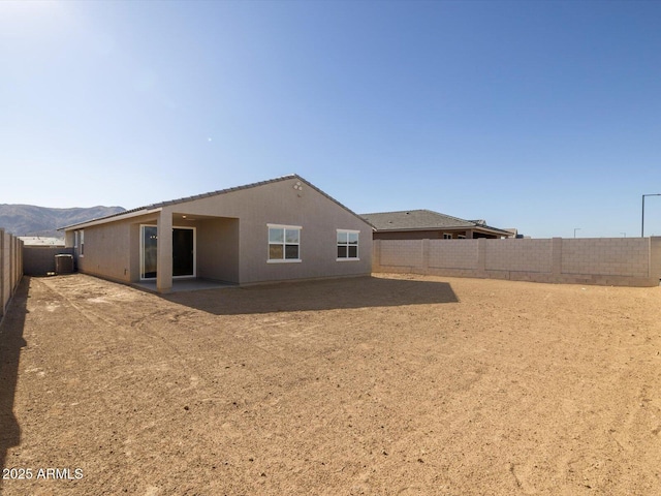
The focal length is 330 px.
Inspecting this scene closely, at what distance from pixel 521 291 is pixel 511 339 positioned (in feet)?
25.9

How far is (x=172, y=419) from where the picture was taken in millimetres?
3180

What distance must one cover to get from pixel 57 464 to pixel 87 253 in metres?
20.5

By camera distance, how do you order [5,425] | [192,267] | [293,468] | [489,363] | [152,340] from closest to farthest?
[293,468] → [5,425] → [489,363] → [152,340] → [192,267]

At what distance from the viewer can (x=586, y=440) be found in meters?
2.87

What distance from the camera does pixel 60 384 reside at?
395 centimetres

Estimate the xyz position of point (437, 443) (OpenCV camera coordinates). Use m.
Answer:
(0.92, 1.69, 2.81)

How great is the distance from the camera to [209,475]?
2.38 meters

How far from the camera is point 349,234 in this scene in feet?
58.7

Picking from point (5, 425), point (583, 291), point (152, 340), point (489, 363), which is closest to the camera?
point (5, 425)

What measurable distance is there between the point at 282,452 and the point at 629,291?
16.3m

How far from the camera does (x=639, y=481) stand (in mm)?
2354

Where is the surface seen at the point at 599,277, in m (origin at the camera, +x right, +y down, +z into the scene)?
(12.49, 1.37, 15.14)

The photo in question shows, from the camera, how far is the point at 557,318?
805cm

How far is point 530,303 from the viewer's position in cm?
1030

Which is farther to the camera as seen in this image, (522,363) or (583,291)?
(583,291)

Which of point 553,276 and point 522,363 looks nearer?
point 522,363

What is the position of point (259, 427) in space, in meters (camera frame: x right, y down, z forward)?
(-0.66, 1.68, 3.05)

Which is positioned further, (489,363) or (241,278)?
(241,278)

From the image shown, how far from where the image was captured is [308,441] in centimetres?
283

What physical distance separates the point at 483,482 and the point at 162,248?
11154mm

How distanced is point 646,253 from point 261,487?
18718 mm

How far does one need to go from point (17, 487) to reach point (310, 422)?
85.2 inches
